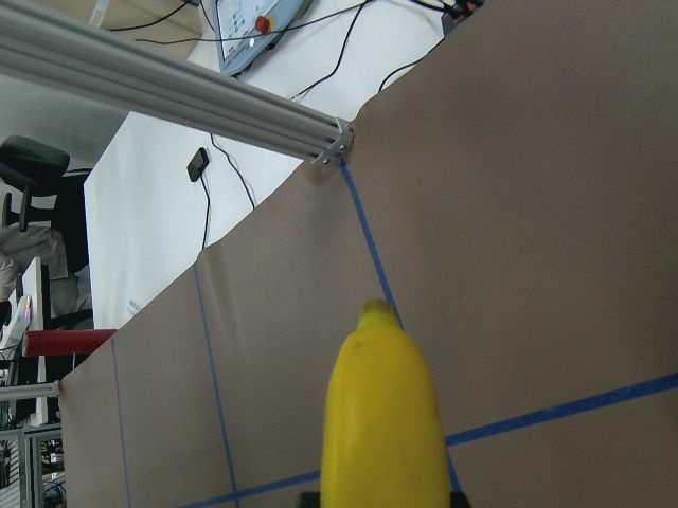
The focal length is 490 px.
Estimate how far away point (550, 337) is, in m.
0.43
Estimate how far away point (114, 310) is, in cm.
140.8
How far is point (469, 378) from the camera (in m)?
0.49
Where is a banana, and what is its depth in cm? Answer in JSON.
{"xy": [385, 459], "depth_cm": 12.7}
